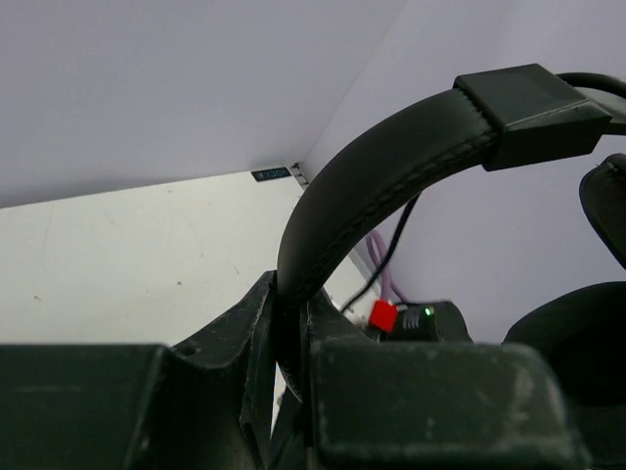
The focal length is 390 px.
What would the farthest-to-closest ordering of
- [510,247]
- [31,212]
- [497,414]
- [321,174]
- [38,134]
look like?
1. [510,247]
2. [31,212]
3. [38,134]
4. [321,174]
5. [497,414]

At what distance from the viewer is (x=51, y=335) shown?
53.5 centimetres

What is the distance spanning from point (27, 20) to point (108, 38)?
0.281ft

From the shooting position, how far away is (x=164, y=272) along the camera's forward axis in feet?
2.184

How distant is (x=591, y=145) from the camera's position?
8.7cm

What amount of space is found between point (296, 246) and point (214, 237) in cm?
67.4

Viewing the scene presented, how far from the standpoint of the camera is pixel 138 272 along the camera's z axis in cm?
64.4

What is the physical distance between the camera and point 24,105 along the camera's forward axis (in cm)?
50.4

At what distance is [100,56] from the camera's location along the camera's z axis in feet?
1.652

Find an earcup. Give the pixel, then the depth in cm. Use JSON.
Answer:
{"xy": [577, 334], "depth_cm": 16.1}

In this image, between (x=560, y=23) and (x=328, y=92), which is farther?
(x=328, y=92)

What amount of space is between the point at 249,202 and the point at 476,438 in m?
0.838

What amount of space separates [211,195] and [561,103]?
77.4 centimetres

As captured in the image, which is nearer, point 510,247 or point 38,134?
point 38,134

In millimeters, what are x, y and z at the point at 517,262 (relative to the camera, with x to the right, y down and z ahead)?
(388, 44, 697)

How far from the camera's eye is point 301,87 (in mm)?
773

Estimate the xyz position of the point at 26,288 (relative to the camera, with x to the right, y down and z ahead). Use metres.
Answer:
(-0.407, 0.073, 0.554)

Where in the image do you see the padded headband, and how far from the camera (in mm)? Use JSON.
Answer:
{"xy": [391, 166], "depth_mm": 90}

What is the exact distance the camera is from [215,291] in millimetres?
691
